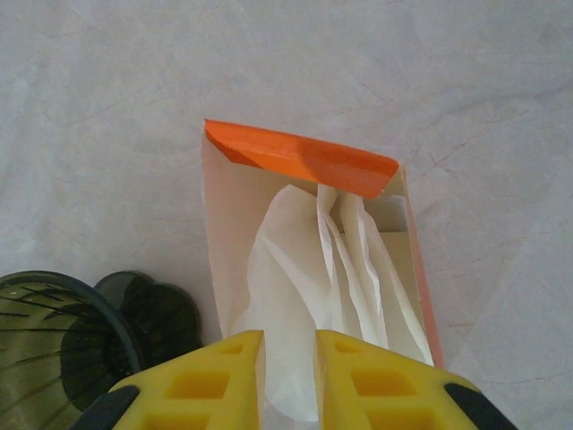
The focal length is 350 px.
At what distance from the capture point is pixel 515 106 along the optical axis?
202 millimetres

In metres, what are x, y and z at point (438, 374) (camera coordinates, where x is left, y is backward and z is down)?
(-0.030, -0.067, 0.030)

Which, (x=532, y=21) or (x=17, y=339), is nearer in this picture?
(x=17, y=339)

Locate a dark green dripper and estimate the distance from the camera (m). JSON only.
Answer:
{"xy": [54, 340], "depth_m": 0.187}

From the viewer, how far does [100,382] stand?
0.206 metres

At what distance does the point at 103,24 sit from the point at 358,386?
0.284 metres

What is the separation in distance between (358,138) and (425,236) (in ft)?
0.231

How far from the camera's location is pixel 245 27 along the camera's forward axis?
0.231m

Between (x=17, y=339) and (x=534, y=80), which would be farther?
(x=534, y=80)

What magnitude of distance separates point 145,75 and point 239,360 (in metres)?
0.225

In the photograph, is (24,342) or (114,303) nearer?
(24,342)

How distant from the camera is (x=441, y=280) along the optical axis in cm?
20.0

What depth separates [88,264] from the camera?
0.235 metres

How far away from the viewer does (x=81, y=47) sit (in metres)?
0.249

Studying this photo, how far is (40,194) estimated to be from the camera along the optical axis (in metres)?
0.244

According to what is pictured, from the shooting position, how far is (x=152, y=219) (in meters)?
0.230

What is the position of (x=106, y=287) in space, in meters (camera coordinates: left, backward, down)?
(0.108, -0.215, 0.044)

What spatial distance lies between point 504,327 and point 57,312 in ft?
0.783
